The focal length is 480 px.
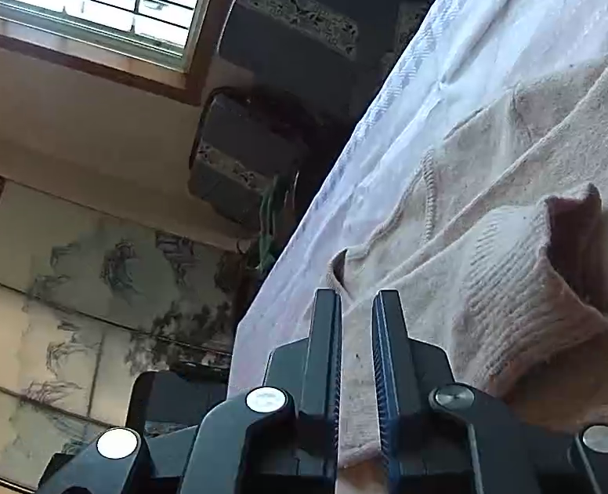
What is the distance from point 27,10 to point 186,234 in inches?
49.99

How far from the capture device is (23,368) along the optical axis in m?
1.906

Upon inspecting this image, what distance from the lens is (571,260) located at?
153 mm

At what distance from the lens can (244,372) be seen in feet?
2.640

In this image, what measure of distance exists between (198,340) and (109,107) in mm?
1099

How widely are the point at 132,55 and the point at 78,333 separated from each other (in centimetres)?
123.7

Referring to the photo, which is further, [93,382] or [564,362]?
[93,382]

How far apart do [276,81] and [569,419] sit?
139.2cm

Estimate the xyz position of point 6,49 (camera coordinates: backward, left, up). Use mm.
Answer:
(-1577, 1245, 748)

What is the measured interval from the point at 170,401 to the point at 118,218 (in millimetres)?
929

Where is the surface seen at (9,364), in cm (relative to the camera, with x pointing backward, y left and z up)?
(-188.9, 136.2, -58.3)

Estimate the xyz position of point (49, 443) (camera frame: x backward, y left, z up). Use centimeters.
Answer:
(-180.4, 113.3, -90.2)

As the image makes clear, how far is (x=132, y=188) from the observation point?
87.51 inches

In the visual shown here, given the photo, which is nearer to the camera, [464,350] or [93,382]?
[464,350]

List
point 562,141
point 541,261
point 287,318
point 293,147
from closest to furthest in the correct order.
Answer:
point 541,261 < point 562,141 < point 287,318 < point 293,147

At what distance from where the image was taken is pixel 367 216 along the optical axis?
0.431m

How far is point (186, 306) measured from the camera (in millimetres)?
2187

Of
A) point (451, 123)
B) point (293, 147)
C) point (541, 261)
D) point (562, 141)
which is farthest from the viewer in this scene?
point (293, 147)

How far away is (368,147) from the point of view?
0.477m

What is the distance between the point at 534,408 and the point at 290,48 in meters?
1.307

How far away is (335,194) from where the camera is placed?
21.54 inches

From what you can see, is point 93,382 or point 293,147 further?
point 93,382

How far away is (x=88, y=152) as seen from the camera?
6.802 ft
